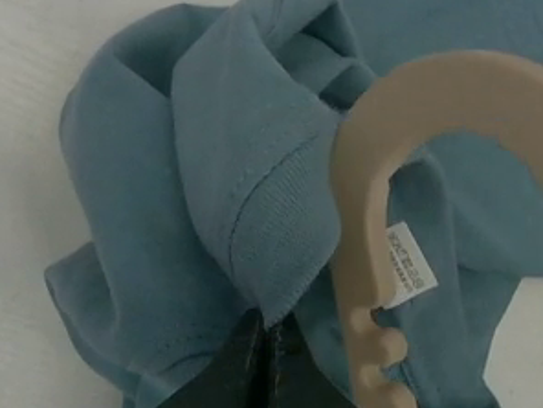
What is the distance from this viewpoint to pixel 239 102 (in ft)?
0.621

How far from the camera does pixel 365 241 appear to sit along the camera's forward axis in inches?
6.22

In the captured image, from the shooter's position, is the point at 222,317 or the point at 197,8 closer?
the point at 222,317

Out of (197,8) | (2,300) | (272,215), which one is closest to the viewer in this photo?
(272,215)

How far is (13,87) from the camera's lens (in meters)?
0.295

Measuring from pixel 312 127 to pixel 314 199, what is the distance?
0.019 meters

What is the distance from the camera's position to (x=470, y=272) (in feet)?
1.046

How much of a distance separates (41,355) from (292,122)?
0.583 ft

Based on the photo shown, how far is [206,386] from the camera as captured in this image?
0.106 meters

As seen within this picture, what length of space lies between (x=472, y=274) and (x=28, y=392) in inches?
7.81

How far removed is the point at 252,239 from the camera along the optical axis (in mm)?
168

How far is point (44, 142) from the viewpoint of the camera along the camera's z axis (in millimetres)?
297

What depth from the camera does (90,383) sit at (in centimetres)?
30.0

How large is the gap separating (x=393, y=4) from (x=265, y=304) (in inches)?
7.64

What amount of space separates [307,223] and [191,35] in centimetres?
11.2

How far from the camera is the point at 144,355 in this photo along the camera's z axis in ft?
0.627

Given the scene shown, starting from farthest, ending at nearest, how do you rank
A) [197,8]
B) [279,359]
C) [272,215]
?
[197,8] → [272,215] → [279,359]

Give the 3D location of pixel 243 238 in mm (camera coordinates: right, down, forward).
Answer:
(-7, 8, 169)

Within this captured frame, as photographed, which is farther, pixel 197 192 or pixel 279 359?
pixel 197 192

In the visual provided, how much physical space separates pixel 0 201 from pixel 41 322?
2.05 inches

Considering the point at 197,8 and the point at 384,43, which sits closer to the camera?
the point at 197,8

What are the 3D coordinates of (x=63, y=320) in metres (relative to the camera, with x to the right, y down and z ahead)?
(-0.083, 0.047, 0.287)

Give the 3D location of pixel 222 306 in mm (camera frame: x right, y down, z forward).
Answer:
(-12, 26, 182)
